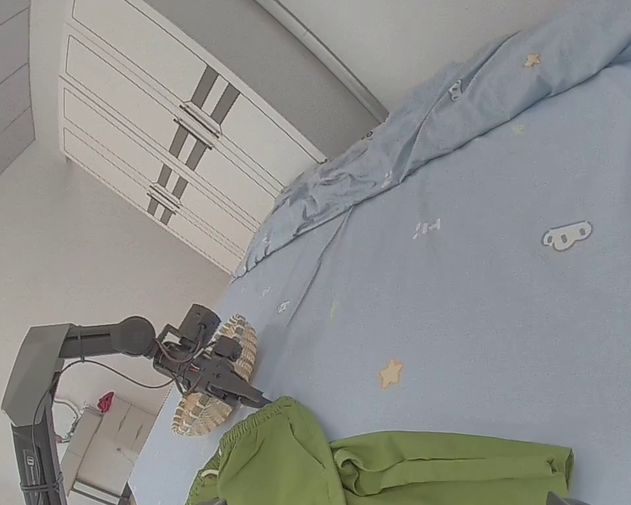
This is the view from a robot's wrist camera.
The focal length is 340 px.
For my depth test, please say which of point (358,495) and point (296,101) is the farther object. point (296,101)
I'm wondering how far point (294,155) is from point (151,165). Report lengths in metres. 1.02
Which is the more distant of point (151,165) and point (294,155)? point (151,165)
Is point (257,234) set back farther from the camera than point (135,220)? no
